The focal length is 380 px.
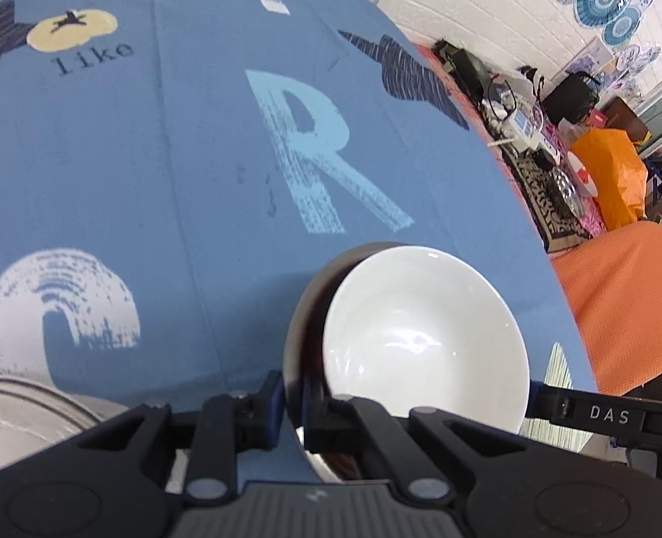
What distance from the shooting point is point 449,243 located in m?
0.361

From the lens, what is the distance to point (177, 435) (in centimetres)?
9.0

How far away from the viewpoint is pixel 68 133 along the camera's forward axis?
225 mm

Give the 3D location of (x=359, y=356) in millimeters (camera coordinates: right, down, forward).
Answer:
(14, 41, 175)

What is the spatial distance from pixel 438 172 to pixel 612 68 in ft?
4.712

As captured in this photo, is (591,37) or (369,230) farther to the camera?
(591,37)

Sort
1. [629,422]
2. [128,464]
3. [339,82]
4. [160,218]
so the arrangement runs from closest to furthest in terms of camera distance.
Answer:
[128,464] < [629,422] < [160,218] < [339,82]

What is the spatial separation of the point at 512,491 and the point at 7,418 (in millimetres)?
203

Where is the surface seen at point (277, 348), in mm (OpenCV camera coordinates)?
(-34, 50, 233)

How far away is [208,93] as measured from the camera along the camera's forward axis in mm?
308

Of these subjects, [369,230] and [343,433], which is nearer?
[343,433]

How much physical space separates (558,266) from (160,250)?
0.852m

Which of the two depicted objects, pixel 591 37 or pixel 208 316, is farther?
pixel 591 37

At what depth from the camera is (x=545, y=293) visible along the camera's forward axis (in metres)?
0.417

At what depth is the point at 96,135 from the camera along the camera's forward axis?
0.236 meters

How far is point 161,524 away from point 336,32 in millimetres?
591

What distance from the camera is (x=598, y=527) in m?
0.039

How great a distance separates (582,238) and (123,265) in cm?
95.8

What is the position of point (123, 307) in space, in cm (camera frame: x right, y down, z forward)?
(-12.2, 2.2, 19.8)

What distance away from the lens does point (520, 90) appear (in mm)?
868

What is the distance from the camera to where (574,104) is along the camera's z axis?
3.685 feet

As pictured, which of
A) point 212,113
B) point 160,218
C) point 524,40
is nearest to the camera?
point 160,218

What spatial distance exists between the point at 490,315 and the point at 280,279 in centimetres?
13.9
